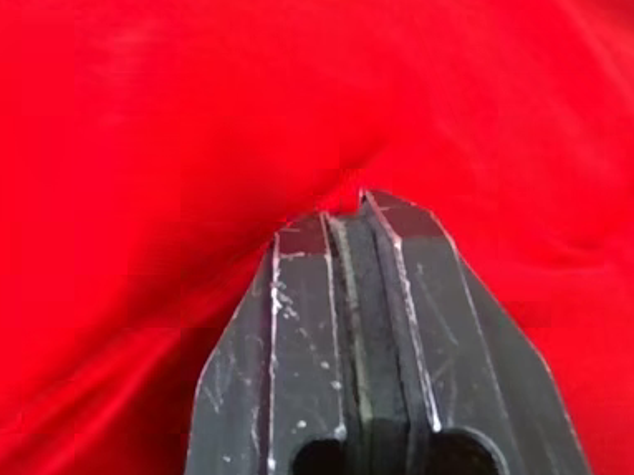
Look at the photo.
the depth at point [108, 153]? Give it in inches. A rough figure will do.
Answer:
That's 3 in.
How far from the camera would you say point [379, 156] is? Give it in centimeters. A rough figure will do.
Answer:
11 cm or so.
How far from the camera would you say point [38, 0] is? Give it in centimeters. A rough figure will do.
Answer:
I'd say 9 cm.
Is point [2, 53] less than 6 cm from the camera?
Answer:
No
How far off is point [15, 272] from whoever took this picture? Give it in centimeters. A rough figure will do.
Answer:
7 cm from the camera.
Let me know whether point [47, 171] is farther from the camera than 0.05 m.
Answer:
Yes
